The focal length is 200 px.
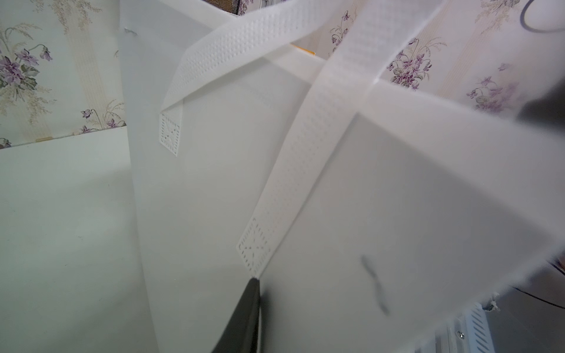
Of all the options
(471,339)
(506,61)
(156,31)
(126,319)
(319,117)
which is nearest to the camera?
(319,117)

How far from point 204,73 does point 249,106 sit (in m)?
0.034

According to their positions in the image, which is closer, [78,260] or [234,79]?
[234,79]

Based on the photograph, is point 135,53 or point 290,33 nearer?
point 290,33

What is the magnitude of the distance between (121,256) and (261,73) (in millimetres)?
324

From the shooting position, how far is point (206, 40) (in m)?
0.099

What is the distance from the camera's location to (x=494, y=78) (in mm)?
530

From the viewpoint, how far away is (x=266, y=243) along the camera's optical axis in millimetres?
89

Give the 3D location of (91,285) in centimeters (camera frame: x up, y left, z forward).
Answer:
(-12.9, 23.2, 24.4)

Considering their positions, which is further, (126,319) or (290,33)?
(126,319)

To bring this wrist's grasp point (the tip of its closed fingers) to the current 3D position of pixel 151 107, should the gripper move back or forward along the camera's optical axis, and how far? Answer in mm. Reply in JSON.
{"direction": "forward", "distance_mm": 59}

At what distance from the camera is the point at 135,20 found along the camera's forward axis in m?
0.145

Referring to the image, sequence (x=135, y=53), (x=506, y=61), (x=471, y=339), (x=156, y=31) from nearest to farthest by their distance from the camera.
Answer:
(x=156, y=31), (x=135, y=53), (x=471, y=339), (x=506, y=61)

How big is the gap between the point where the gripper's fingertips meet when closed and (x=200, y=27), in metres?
0.128

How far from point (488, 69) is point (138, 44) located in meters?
0.788

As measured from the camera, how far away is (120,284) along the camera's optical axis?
0.827ft

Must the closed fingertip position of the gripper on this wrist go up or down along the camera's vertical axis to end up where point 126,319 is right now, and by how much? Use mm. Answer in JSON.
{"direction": "down", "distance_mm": 107}

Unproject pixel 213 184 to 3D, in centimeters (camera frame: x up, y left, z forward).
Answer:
(-0.5, 3.8, 11.5)

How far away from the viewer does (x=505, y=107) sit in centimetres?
53.7

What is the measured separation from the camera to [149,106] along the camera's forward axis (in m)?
0.157

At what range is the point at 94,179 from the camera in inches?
14.36

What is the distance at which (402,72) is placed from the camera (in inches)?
24.56

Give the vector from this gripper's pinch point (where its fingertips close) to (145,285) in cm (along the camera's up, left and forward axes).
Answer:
(-8.6, 17.4, 16.3)

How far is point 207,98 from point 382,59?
0.291 ft

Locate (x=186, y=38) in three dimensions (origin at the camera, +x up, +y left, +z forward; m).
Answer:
(0.071, 0.052, 0.111)

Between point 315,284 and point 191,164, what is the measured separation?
100 mm

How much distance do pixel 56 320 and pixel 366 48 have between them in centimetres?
35.8
